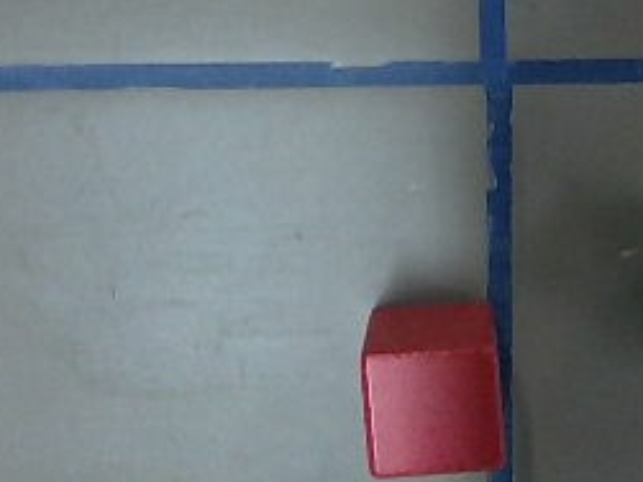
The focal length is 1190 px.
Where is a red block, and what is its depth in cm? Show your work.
Position in the image: (431, 378)
Opposite edges: (425, 306), (437, 472)
Apparent size = √((437 − 425)² + (472 − 306)²) = 166 px
True size ≈ 6.4 cm
Depth = focal length × true size ÷ apparent size = 1190 × 6.4 ÷ 166 = 45.9 cm
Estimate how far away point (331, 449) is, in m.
0.48
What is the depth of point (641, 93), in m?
0.46
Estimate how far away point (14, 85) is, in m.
0.45
